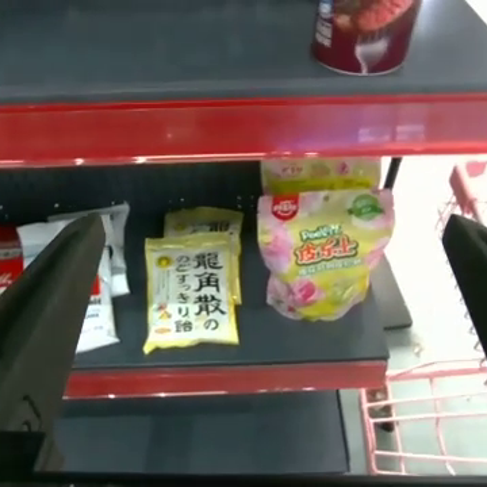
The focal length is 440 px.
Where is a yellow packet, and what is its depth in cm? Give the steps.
Location: (190, 263)
Endpoints: (148, 294), (229, 291)
Size in the image = sqrt((229 - 148)^2 + (294 - 291)^2) = 81 px
Real size: about 12.1 cm
Depth = focal length * real size / size in the image = 440 * 12.1 / 81 = 65.7 cm
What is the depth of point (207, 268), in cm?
68.0
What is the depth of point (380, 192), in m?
0.562
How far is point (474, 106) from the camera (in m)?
0.294
